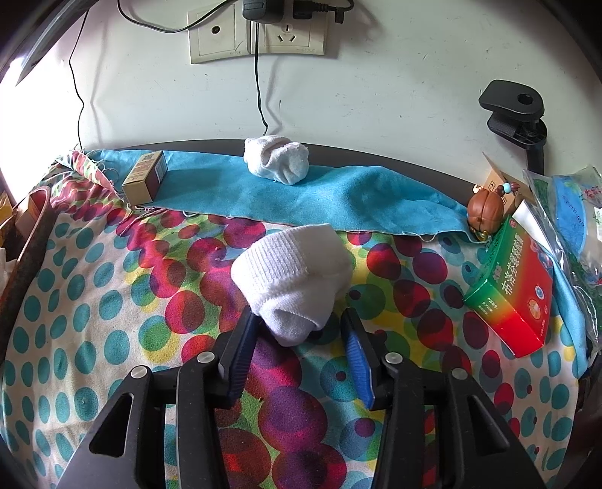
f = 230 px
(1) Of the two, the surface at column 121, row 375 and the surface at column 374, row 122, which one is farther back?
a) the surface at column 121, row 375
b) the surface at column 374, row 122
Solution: b)
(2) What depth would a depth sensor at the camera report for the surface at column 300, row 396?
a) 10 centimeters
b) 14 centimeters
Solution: a)
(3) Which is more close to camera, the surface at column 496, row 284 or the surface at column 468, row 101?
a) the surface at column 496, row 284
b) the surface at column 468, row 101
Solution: a)
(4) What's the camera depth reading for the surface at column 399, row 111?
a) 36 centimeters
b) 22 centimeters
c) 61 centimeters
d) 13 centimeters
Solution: b)
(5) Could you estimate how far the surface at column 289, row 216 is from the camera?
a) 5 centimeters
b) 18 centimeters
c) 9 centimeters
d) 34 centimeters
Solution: b)
